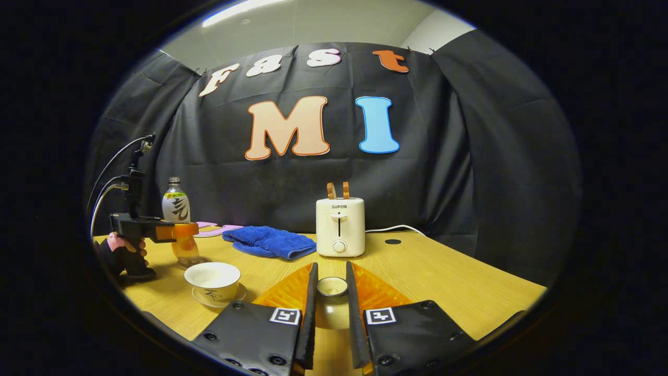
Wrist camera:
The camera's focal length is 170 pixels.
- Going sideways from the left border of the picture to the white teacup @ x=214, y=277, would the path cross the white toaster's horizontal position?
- no
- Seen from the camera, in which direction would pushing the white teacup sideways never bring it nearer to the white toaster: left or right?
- left
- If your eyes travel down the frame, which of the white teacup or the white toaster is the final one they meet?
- the white teacup
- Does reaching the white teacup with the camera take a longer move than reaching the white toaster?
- no
